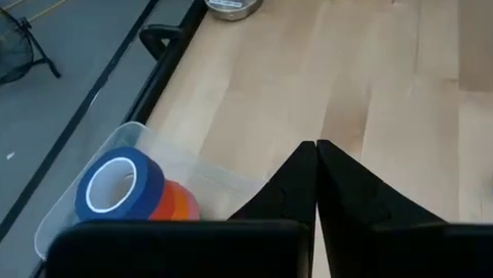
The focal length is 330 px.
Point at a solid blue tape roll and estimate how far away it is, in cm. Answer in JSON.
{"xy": [119, 191], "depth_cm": 24.7}
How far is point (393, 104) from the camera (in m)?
0.374
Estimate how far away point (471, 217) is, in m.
0.290
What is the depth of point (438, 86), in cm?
37.3
